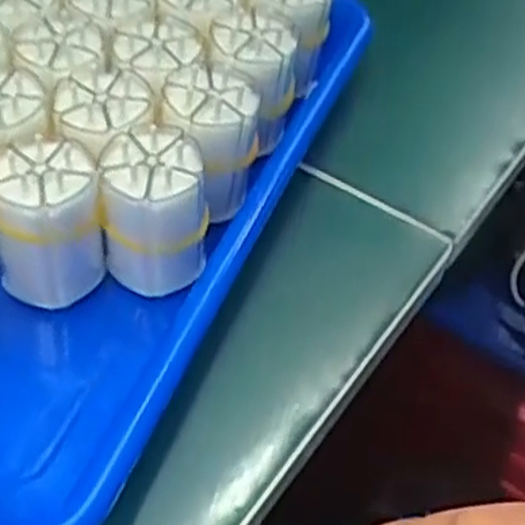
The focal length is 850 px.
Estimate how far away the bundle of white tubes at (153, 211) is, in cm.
32.6
